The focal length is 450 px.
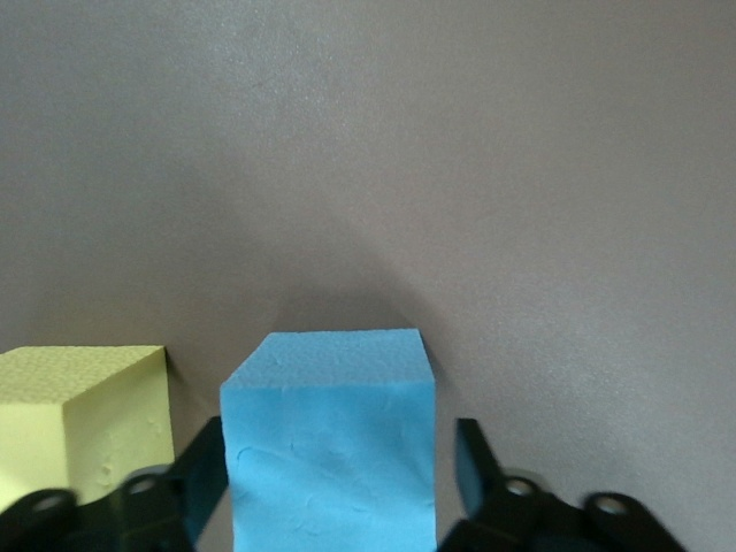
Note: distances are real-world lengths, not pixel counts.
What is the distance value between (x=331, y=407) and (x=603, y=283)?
4.69 inches

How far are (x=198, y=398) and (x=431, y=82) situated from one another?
0.16m

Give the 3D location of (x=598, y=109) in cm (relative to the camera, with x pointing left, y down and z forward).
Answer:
(-8.5, -6.4, 16.5)

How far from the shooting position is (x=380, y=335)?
17.0 cm

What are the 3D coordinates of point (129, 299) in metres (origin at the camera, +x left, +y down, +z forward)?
(0.098, 0.008, 0.179)

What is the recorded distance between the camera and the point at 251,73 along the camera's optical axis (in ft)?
0.55

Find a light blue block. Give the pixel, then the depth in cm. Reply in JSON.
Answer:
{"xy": [330, 454], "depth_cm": 12.3}

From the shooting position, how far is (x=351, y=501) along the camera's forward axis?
12.4cm

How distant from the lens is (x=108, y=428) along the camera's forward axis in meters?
0.14

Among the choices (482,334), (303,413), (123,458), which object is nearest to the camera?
(303,413)

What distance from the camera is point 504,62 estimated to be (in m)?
0.16

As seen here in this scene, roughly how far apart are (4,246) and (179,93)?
9.5 cm

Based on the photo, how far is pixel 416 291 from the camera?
0.577 ft

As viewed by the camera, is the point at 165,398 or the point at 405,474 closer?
the point at 405,474

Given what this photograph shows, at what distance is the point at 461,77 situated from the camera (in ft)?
0.54

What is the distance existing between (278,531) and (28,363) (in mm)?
111

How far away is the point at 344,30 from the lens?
0.538 ft

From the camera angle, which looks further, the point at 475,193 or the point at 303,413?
the point at 475,193
